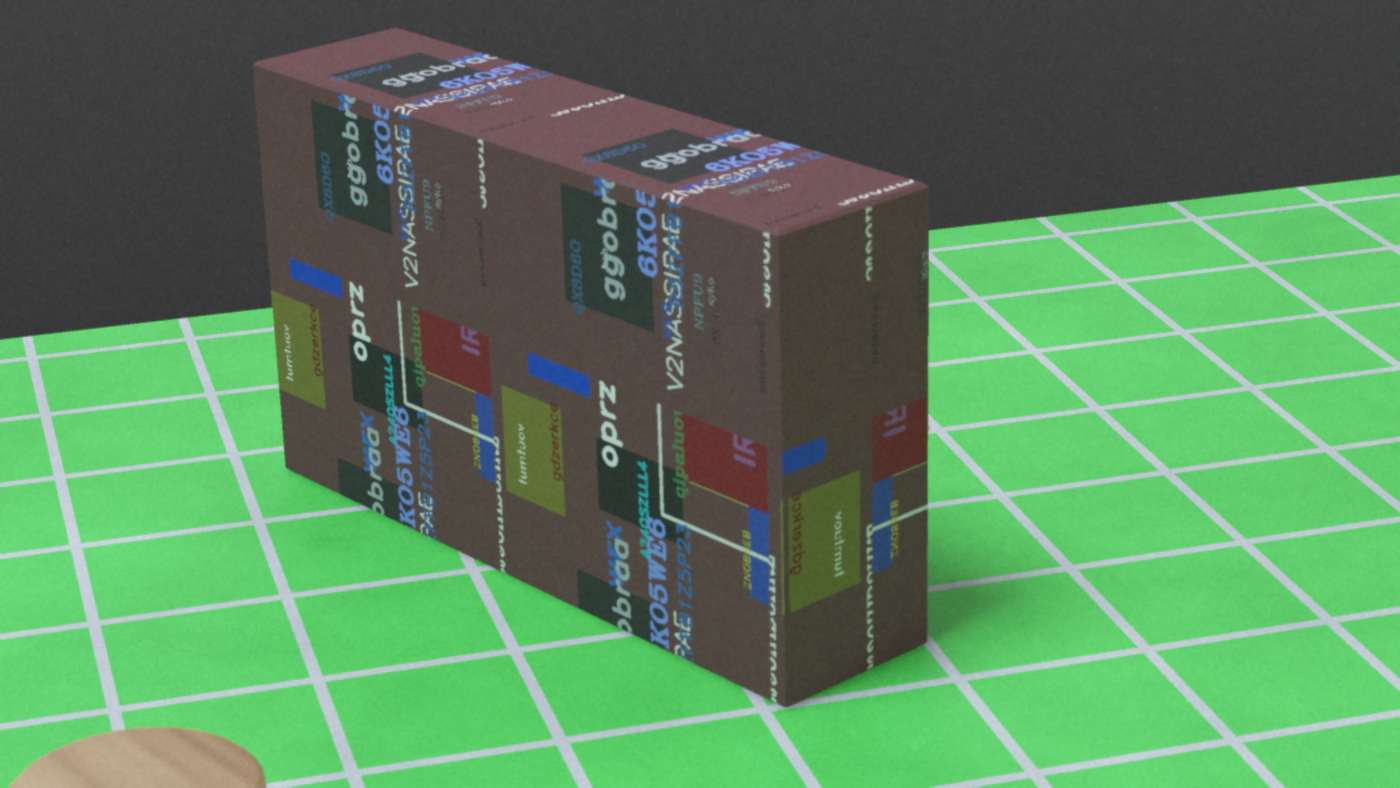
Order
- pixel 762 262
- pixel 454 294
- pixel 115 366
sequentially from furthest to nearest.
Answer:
pixel 115 366, pixel 454 294, pixel 762 262

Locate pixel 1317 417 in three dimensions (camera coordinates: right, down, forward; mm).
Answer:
(145, 6, 715)

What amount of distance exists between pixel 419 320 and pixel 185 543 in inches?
2.94

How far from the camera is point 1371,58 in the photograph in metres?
3.94

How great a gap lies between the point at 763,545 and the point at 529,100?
114 millimetres

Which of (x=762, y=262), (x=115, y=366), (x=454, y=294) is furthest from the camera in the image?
(x=115, y=366)

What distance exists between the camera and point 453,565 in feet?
2.13

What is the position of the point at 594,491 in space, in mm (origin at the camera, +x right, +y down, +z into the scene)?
(-21, 20, 613)

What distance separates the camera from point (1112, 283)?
803 mm

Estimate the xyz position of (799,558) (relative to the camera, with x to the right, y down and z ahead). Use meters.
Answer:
(0.019, 0.031, 0.577)

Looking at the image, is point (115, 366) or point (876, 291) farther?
point (115, 366)

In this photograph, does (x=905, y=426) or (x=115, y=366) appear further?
(x=115, y=366)

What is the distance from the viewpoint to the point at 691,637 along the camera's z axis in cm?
60.2

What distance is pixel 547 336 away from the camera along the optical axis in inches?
24.04

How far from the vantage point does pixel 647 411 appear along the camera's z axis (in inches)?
23.34

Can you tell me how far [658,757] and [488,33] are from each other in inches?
143.29

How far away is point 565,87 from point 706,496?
0.10 meters

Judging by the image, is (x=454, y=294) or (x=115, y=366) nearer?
(x=454, y=294)

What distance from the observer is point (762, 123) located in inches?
147.11

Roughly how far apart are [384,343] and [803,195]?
0.12 metres

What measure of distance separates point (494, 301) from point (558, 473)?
0.04m

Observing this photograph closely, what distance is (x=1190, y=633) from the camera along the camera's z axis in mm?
613

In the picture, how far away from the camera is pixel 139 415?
0.73m
